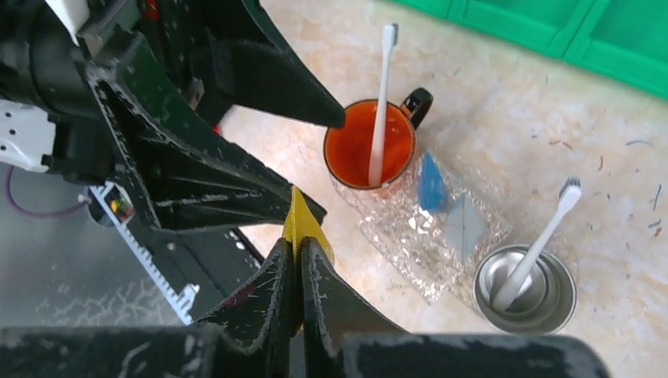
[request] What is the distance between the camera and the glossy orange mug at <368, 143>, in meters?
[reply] 0.465 meters or so.
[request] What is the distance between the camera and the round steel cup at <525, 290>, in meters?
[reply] 0.407 meters or so.
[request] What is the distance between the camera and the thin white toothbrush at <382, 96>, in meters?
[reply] 0.394 meters or so.
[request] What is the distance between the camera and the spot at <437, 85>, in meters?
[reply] 0.483 meters or so.
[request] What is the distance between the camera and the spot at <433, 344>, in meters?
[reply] 0.033 meters or so.
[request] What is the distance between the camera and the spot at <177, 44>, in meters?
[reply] 0.185 meters or so.
